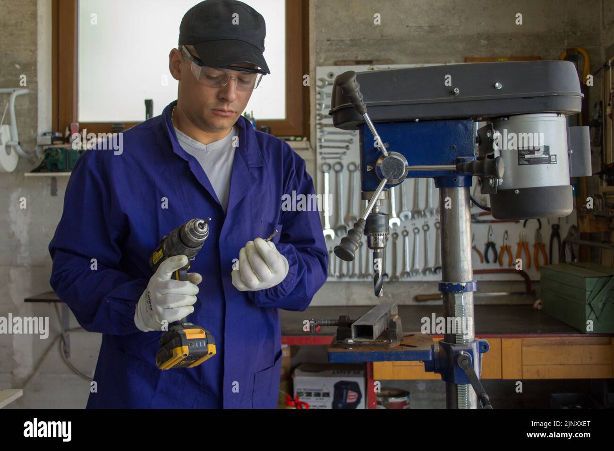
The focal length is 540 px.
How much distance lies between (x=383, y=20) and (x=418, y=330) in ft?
5.77

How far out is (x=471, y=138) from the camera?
42.3 inches

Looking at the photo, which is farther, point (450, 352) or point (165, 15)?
point (165, 15)

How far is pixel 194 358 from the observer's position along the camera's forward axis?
1.10m

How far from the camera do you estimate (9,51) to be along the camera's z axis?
317 centimetres

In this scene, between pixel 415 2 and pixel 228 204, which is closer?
pixel 228 204

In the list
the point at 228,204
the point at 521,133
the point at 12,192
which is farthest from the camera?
the point at 12,192

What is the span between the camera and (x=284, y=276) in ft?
3.94

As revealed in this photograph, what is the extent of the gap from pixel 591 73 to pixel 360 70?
49.8 inches

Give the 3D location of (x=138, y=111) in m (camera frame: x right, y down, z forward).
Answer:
(-1.03, -0.70, 3.30)

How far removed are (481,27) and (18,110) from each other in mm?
2740

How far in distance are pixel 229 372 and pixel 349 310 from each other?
1.80m

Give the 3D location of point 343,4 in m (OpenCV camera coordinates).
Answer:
(0.21, -1.26, 3.08)

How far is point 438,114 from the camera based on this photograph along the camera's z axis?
1.06m

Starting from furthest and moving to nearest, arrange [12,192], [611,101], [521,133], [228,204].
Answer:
[12,192]
[611,101]
[228,204]
[521,133]

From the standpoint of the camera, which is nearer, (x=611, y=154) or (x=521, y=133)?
(x=521, y=133)

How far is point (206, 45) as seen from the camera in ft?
3.97

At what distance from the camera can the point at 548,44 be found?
3.03m

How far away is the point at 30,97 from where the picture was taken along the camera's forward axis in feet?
10.5

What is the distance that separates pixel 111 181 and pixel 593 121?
2586 millimetres

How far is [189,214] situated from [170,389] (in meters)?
0.41

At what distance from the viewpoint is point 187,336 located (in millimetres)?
1090

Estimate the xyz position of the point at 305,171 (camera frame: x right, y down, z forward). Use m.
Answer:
(0.00, -0.15, 1.46)
